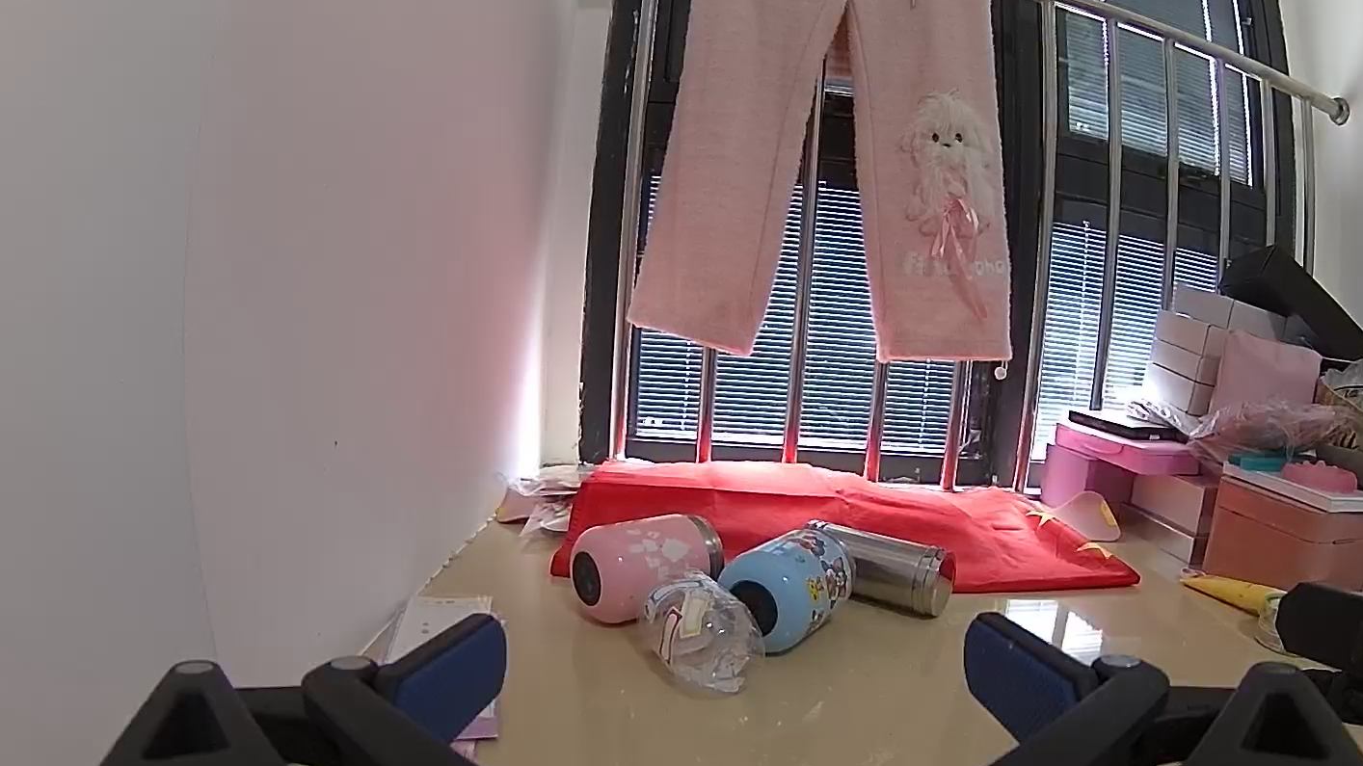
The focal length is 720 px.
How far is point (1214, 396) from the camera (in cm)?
89.7
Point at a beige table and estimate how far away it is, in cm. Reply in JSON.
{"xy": [837, 724], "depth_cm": 45.1}
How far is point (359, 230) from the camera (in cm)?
44.0
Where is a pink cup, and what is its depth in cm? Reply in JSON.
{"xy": [635, 569], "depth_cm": 56.1}
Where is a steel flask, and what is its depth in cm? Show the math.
Pixel: (886, 564)
Edge pixels: (870, 601), (885, 537)
Size in pixels = sqrt((885 - 870)^2 + (601 - 537)^2) = 66 px
Actual size: about 6.1 cm
Distance from the camera = focal length * actual size / size in pixels = 720 * 6.1 / 66 = 66.5 cm
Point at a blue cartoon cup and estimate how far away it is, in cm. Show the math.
Pixel: (789, 588)
Edge pixels: (768, 540), (822, 625)
Size in pixels = sqrt((822 - 768)^2 + (625 - 540)^2) = 101 px
Actual size: about 7.8 cm
Distance from the camera = focal length * actual size / size in pixels = 720 * 7.8 / 101 = 55.6 cm
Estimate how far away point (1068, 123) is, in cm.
109.2
